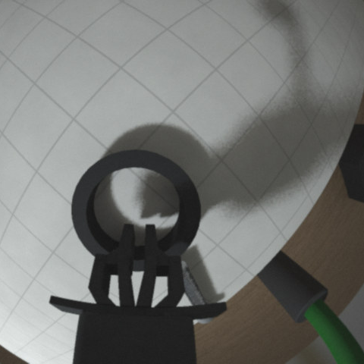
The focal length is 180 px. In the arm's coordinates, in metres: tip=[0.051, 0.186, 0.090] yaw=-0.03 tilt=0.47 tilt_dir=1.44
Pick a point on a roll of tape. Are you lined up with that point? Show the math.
Roll of tape: pixel (139, 159)
Where the gripper would land: (140, 222)
Error right in the picture: about 0.000 m
Error up in the picture: about 0.056 m
Picture right, in the arm's axes = (cos(yaw), sin(yaw)) = (cos(-0.03), sin(-0.03)) = (1.000, -0.030)
Picture up, in the arm's axes = (-sin(yaw), cos(yaw)) = (0.030, 1.000)
Move = error right * picture right + error up * picture up = 0.000 * (1.000, -0.030) + 0.056 * (0.030, 1.000) = (0.002, 0.056) m
New position = tip + move = (0.051, 0.186) + (0.002, 0.056) = (0.053, 0.242) m
Distance to move = sqrt(0.002^2 + 0.056^2) = 0.056 m
Lined up (within 0.02 m)? 0.056 >= 0.02, so no
